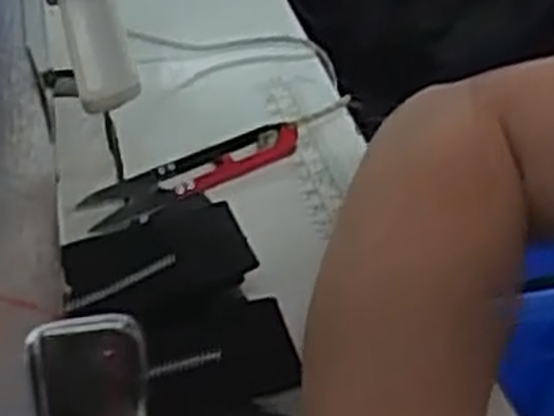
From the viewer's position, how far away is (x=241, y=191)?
0.441m

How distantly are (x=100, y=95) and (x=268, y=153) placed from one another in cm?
10.3

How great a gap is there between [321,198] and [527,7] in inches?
21.14

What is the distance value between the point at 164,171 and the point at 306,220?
65 mm

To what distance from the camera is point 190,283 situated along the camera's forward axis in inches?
14.56

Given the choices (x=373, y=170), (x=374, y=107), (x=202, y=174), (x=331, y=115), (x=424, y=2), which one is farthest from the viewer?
(x=424, y=2)

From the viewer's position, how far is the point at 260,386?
35.4cm

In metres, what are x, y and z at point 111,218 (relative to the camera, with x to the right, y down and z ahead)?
(-0.069, 0.005, 0.424)

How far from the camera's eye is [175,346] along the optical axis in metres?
0.356

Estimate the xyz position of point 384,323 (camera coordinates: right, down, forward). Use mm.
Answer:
(35, 38, 343)

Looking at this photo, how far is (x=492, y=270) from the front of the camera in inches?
14.02

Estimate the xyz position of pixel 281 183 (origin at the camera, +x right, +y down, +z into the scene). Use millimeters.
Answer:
(2, -11, 451)

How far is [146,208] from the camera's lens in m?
0.430

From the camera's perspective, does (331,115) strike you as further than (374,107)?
No

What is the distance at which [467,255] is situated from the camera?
14.15 inches

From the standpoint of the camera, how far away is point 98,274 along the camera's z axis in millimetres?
378

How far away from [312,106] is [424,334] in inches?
7.48

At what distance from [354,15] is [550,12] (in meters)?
0.172

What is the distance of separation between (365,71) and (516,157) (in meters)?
0.499

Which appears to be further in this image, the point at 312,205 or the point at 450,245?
the point at 312,205

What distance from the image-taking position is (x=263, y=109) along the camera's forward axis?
1.657ft

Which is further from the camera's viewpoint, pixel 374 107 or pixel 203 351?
pixel 374 107

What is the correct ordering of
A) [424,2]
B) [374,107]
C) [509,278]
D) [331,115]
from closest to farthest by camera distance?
1. [509,278]
2. [331,115]
3. [374,107]
4. [424,2]
